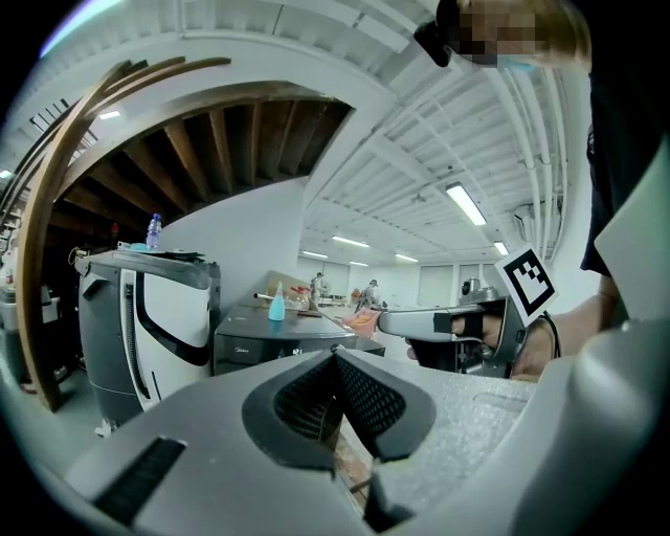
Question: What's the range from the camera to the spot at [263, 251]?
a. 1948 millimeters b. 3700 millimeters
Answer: a. 1948 millimeters

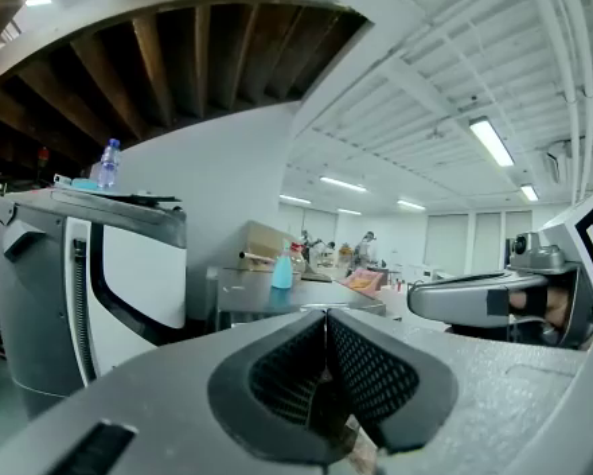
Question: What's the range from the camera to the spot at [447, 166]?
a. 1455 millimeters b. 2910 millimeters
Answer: b. 2910 millimeters

